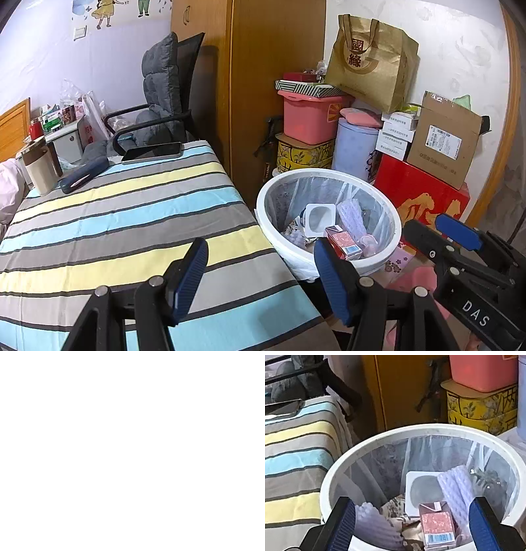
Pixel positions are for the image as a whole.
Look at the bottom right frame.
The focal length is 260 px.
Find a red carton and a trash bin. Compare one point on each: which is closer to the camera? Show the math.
Red carton: at (436, 526), depth ≈ 26.8 cm
Trash bin: at (520, 510), depth ≈ 21.9 cm
Compare the depths: 21.9 < 26.8
Closer to the camera: trash bin
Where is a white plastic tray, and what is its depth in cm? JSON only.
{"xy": [421, 487], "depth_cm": 34.3}
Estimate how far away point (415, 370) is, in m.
0.828
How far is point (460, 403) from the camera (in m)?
0.795
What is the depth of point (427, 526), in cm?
26.9
